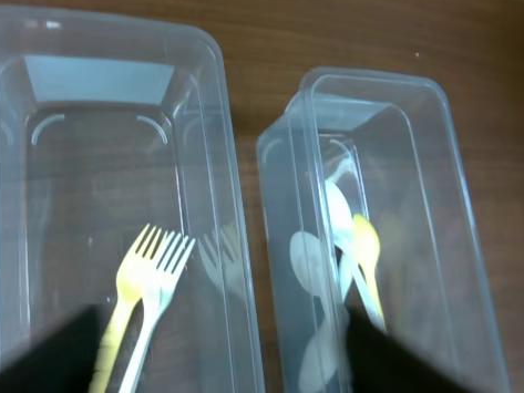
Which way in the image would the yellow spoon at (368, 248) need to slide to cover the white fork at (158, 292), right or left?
left
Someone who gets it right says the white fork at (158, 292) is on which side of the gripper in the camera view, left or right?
left
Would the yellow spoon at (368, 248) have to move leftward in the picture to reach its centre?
yes
